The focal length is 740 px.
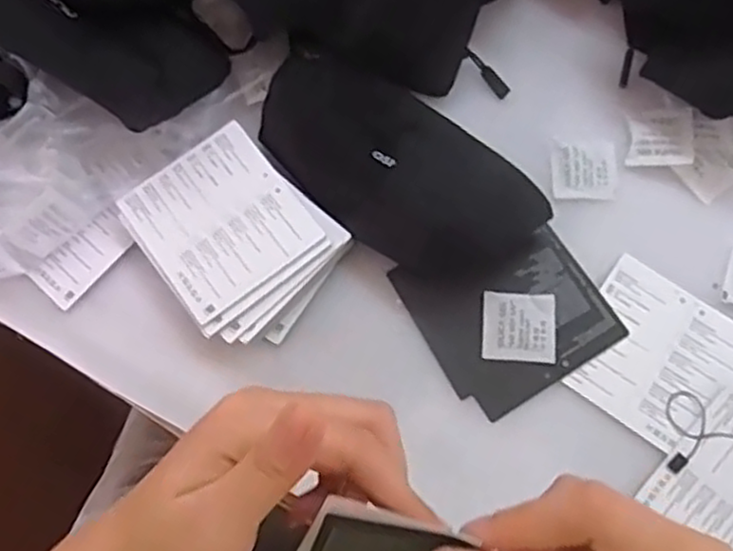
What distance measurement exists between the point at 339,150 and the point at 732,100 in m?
0.236

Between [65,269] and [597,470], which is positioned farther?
[65,269]

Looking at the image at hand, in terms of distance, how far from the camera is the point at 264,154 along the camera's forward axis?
0.464 m

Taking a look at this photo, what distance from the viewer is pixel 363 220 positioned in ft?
1.497

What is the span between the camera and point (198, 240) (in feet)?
1.449

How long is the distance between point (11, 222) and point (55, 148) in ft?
0.165

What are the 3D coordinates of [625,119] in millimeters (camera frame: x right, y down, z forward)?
(165, -100, 471)

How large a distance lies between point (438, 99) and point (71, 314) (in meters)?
0.267

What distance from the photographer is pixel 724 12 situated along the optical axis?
420 mm

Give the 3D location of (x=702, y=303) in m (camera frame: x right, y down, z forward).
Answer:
(0.200, 0.017, 0.438)

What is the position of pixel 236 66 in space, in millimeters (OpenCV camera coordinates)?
(-85, -137, 483)

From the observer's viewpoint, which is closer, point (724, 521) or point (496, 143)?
point (724, 521)

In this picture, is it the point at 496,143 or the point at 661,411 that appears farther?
the point at 496,143

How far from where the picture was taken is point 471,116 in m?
0.471

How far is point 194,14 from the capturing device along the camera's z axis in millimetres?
478

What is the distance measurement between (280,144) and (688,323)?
0.271 metres

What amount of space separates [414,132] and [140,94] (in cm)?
17.0

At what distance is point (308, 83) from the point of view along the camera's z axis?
46.7cm

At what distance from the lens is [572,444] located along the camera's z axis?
41.8 centimetres

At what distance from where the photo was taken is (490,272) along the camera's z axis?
17.28 inches

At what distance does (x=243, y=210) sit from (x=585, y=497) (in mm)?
290
